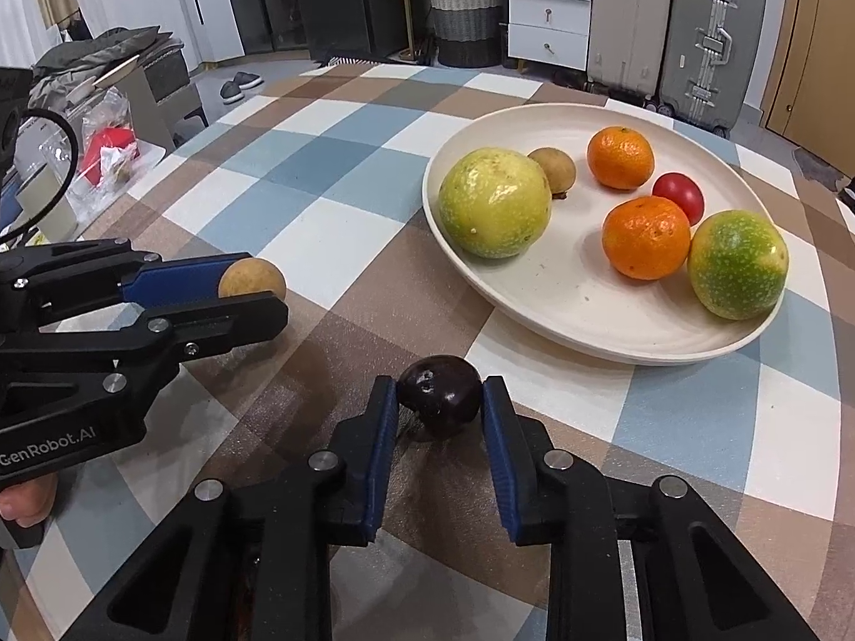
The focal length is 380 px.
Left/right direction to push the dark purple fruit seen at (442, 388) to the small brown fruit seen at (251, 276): left.
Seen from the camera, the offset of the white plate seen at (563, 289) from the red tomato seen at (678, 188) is 3 inches left, 2 inches down and 0 inches back.
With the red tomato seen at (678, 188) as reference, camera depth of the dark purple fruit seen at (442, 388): closer.
